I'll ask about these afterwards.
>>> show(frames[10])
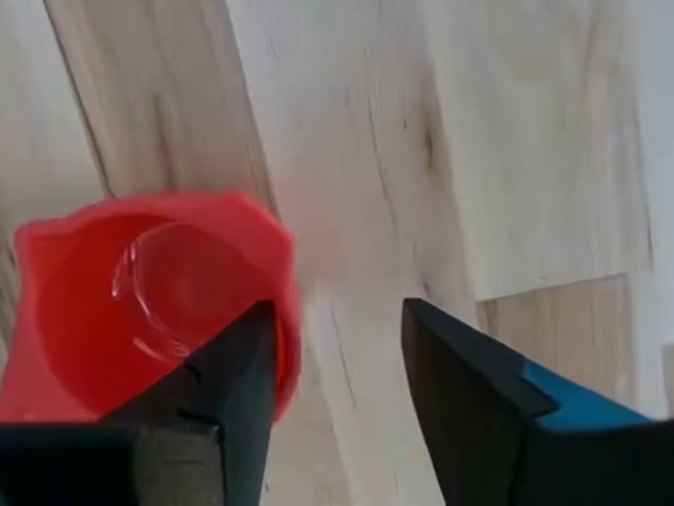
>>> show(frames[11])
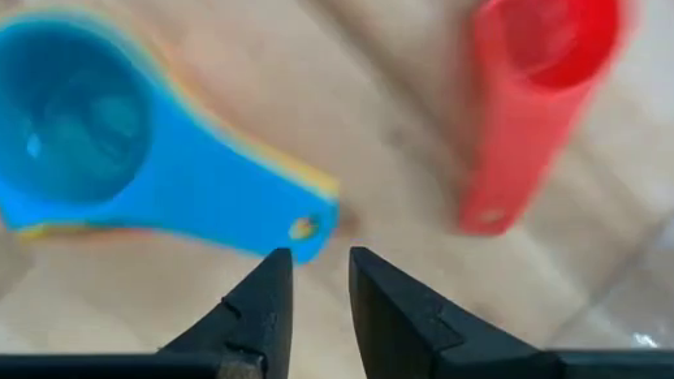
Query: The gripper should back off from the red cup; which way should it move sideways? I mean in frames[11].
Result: Left
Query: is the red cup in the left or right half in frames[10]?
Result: Left
